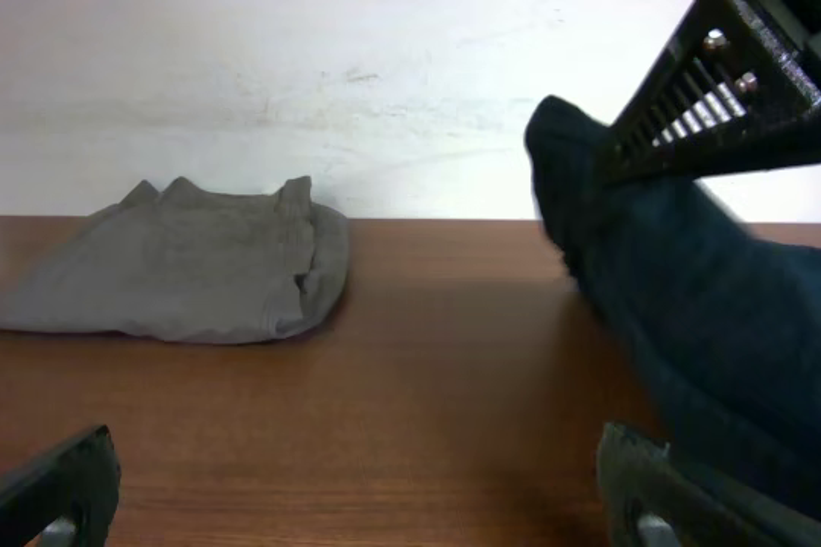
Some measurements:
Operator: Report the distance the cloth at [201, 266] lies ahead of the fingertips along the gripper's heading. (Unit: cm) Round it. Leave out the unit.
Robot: 35
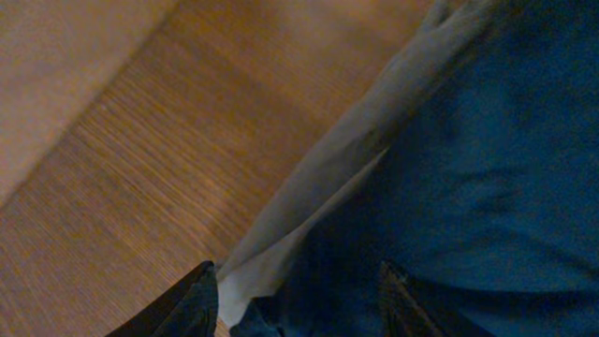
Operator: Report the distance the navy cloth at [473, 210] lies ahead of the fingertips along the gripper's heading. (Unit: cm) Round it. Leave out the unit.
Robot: 7
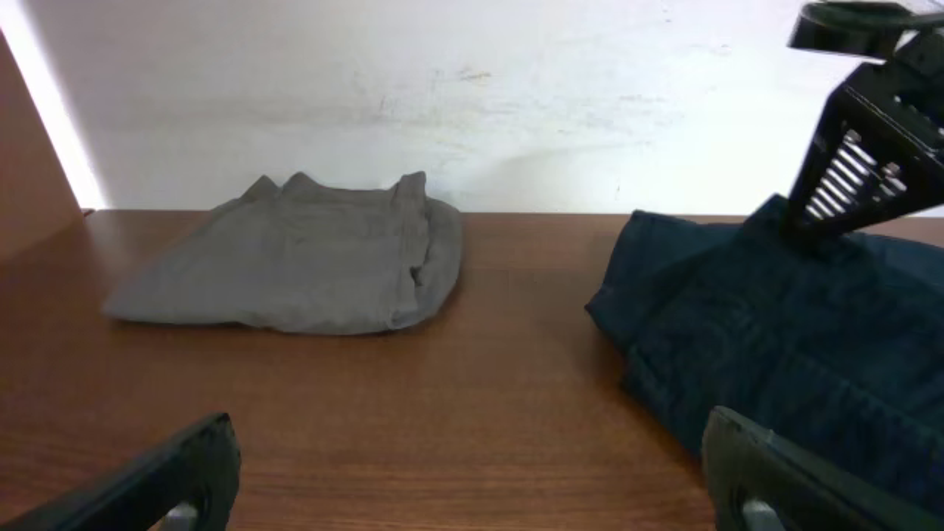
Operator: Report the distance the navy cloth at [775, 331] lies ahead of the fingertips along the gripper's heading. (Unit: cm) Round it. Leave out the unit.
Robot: 17
